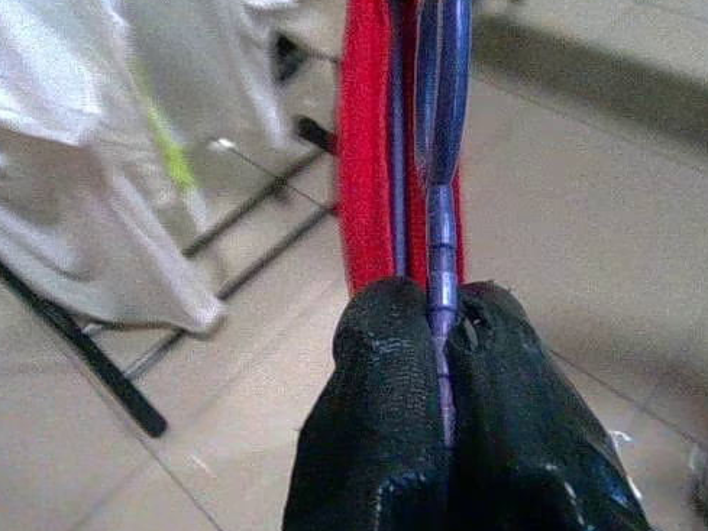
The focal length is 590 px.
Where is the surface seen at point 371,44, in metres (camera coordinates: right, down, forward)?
(0.004, -0.052, 0.137)

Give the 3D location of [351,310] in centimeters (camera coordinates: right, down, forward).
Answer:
(0.0, 0.6, 8.3)

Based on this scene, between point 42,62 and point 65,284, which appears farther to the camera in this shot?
point 65,284

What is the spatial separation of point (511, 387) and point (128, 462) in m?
0.992

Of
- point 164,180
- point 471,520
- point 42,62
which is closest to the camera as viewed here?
point 471,520

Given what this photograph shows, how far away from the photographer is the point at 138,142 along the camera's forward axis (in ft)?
2.556

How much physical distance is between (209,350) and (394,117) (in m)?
0.955

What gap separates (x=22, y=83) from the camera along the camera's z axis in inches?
24.74

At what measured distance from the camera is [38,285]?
2.920ft

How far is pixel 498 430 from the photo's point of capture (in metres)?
0.061

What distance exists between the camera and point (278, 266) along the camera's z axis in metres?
1.121

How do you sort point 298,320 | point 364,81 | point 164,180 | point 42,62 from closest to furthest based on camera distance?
point 364,81 → point 42,62 → point 164,180 → point 298,320

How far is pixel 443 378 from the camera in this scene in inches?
2.90

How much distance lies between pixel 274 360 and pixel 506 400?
96.3cm

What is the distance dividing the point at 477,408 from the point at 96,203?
0.842m

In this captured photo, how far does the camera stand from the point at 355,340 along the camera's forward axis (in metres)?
0.075

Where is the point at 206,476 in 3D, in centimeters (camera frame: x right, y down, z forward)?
(-22.4, 32.1, 90.6)

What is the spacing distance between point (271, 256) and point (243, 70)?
384 mm

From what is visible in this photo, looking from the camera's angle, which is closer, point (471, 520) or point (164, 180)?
point (471, 520)

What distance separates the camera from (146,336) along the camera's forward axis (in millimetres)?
1060

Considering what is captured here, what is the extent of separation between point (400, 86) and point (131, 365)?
100.1 centimetres

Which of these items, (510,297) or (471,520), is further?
(510,297)

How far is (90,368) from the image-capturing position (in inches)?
39.00
